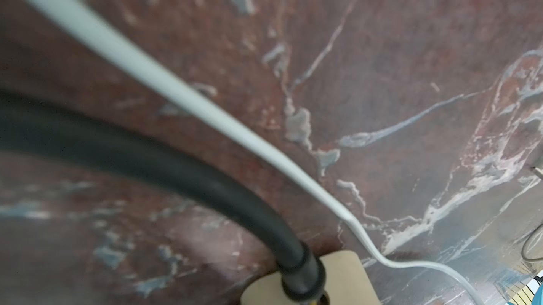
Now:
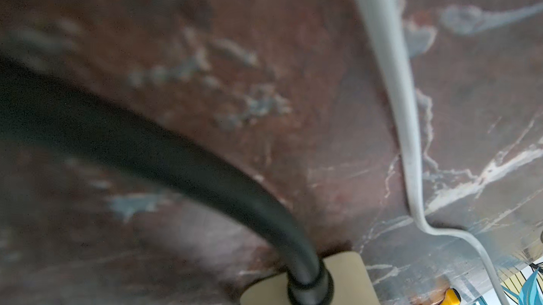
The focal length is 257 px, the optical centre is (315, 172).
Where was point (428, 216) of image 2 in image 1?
[389, 255]
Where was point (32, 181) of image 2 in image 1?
[89, 282]
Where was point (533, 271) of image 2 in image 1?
[539, 284]
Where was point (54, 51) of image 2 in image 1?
[110, 215]
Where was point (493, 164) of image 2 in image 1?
[432, 208]
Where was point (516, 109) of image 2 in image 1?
[430, 172]
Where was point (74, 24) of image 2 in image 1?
[121, 201]
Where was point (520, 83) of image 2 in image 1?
[423, 157]
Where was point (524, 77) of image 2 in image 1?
[424, 153]
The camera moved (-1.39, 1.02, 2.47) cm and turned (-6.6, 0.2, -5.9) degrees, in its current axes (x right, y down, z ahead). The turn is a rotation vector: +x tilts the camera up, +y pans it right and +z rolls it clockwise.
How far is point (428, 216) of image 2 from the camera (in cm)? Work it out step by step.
Same point in image 1: (389, 255)
Lens distortion: small
With the camera's turn undone = (389, 255) rotated by (6.6, -0.2, 5.9) degrees = (379, 230)
Disparity in x = 379 - 428 = -49 px
Pixels from centre = 379 - 315 = 64 px
Depth = (focal length * move right - pixels from centre * move ahead) / disparity = (257 * (-1.39) - 64 * 2.47) / (-49) = (-357.23 - 158.08) / (-49) = -515.31 / (-49) = 10.5 cm
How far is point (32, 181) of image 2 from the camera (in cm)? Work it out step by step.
Same point in image 1: (89, 282)
Lens distortion: small, but non-square pixels can throw off triangulation
Depth ~ 3.6 cm
